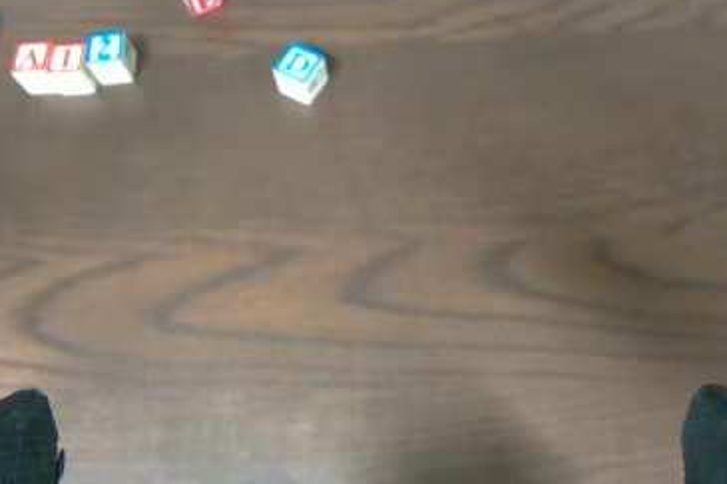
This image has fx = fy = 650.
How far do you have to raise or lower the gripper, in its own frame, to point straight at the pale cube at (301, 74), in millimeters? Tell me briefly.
It's 44 mm down.
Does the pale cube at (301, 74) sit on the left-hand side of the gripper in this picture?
Yes.
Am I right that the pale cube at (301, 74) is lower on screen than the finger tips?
No.
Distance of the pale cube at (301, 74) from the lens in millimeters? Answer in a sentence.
The range from the camera to the pale cube at (301, 74) is 488 mm.
